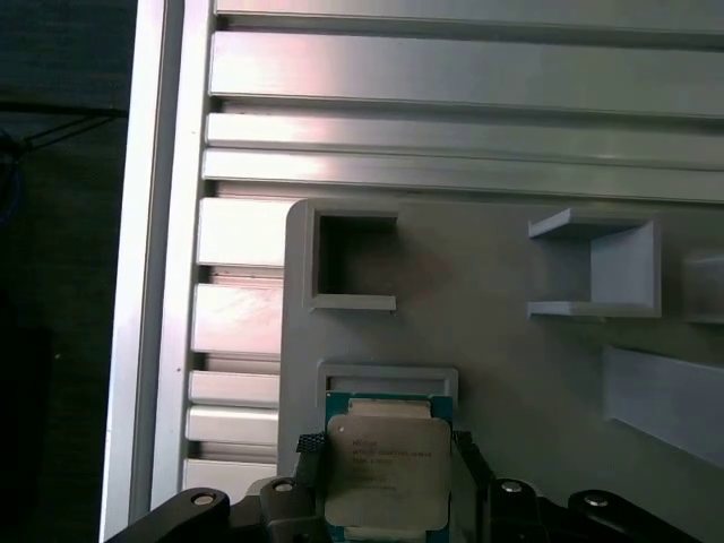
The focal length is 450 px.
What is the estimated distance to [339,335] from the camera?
19.6cm

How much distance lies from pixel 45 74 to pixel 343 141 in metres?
1.249

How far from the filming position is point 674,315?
19.5cm

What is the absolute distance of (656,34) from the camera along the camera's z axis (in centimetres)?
20.8

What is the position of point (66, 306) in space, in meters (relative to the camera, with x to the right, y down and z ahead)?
(-0.692, 0.070, 1.047)

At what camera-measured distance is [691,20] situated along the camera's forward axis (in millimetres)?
207

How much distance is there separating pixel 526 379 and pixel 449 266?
0.194ft

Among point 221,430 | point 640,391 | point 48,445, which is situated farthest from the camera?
point 48,445

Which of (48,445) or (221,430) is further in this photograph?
(48,445)

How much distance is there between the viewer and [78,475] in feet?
3.352

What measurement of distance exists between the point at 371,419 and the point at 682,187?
0.177 m

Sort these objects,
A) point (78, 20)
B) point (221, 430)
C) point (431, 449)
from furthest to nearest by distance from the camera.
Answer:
point (78, 20), point (221, 430), point (431, 449)

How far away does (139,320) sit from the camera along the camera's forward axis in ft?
0.671

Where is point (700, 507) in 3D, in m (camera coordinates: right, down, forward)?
(0.147, 0.100, 0.192)

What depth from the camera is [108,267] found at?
1053mm

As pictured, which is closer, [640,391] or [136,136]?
[640,391]

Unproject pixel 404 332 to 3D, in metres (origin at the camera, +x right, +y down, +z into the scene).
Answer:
(0.019, 0.024, 0.196)

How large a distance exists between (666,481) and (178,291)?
232 mm

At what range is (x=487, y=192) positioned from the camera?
206 mm

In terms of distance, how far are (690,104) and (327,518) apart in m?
0.237

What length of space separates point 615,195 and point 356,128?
0.404ft

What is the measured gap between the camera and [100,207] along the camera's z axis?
1.065 meters

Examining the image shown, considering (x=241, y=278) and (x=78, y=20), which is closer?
(x=241, y=278)
